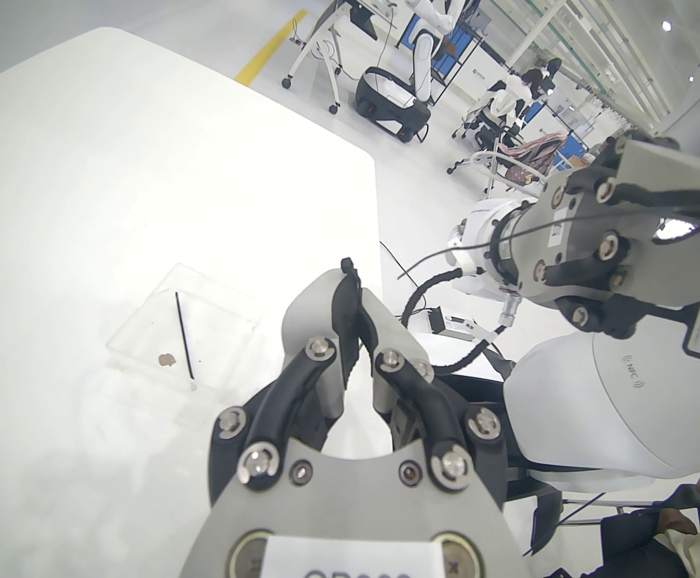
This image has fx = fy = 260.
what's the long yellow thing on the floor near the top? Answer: a stripe marked on the floor
What's the camera's distance to pixel (540,561)? Round it. Tell me briefly. Answer: Maybe 41 inches.
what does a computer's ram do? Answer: holds data temporarily while programs run
Checking: how far is pixel (237,334) from my camera right now? Round it. Tell me briefly. Answer: Close to 11 inches.
is the camera less than 23 inches away from the point @ (183,333)
Reply YES or NO. Answer: YES.
whats closer to the camera pixel (469,260) or pixel (633,283)
Tell me briefly. Answer: I'd say pixel (633,283).
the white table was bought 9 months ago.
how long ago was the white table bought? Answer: 9 months ago
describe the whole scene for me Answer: a grey and black gripper reaches in from the bottom, beside a white table with a clear tray holding a thin black stick and a small brown piece. on the right there's another robotic arm with cables. behind that is a bright room with a pale floor, chairs, shelving and other equipment.
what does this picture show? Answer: a robot gripper's view of a white table in a big indoor workspace, with other robotic equipment and chairs around.
